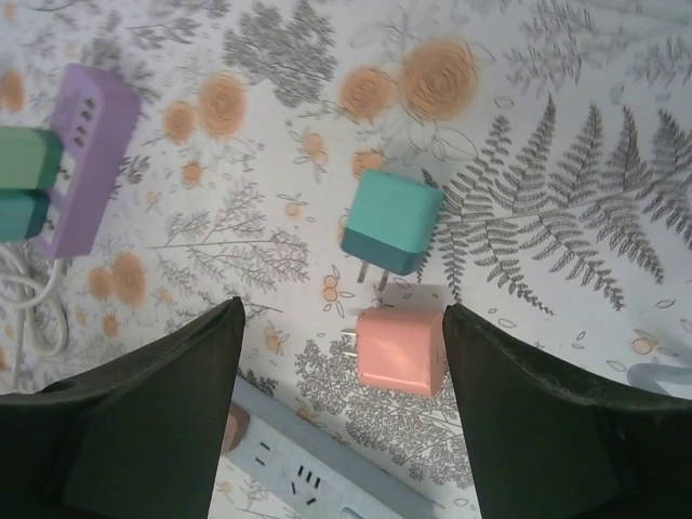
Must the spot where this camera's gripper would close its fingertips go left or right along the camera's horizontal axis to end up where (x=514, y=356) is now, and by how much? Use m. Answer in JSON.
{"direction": "right", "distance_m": 0.039}

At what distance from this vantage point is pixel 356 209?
220mm

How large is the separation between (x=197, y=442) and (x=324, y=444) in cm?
18.2

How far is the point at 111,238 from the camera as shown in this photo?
0.36 metres

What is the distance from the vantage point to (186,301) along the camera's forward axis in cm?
32.9

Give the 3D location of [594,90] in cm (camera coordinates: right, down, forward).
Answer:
(10.9, -7.4, 18.7)

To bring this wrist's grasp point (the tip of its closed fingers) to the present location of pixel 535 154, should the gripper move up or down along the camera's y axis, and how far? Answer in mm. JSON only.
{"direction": "up", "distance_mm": 68}

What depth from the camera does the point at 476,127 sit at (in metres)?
0.21

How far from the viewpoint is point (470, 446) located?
0.12 m

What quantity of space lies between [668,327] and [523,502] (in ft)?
0.49

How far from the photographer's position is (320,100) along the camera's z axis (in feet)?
0.82

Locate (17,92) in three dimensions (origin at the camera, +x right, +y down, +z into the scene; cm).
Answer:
(-30.9, -15.5, 39.4)

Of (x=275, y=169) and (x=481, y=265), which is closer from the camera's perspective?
(x=481, y=265)

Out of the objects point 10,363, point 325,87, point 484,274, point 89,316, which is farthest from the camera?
point 10,363

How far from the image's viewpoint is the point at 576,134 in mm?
192

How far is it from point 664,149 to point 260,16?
0.23 m

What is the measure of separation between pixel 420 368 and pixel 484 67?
0.15 m

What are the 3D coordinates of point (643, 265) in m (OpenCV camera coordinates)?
(0.132, 0.003, 0.187)

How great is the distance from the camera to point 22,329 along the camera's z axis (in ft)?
1.44

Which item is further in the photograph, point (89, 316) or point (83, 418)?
point (89, 316)

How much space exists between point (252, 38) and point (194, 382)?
9.24 inches

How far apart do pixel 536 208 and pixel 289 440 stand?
0.20 m

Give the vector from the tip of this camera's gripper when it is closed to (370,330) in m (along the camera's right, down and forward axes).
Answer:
(0.013, 0.019, 0.076)

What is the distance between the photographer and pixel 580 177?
194mm

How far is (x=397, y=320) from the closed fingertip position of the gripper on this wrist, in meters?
0.08

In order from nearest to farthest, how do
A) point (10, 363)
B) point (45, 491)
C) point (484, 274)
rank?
point (45, 491) < point (484, 274) < point (10, 363)

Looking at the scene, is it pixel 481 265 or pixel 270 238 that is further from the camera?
pixel 270 238
